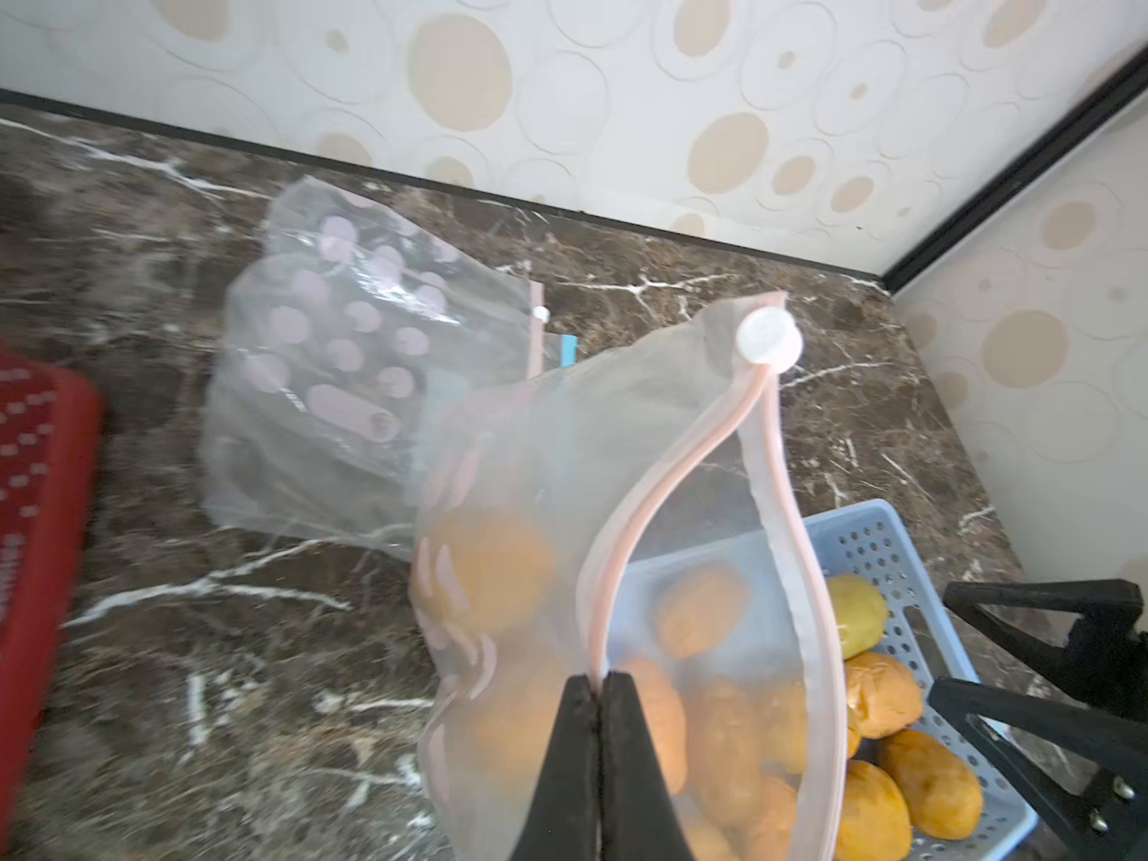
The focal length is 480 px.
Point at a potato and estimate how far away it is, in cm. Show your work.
Location: (934, 778)
Edge pixels: (905, 799), (967, 765)
Size in pixels = √((967 - 905)² + (799 - 765)²) = 71 px
Physical size ≈ 5.2 cm
Distance = focal length · physical size / size in pixels = 480 · 5.2 / 71 = 35.2 cm
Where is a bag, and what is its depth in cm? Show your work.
Location: (374, 324)
Edge pixels: (285, 535), (435, 238)
Size in pixels = √((435 - 285)² + (535 - 238)²) = 333 px
Physical size ≈ 25.7 cm
Distance = focal length · physical size / size in pixels = 480 · 25.7 / 333 = 37.0 cm
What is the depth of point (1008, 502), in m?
0.71
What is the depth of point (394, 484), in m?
0.36
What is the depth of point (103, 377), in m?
0.35
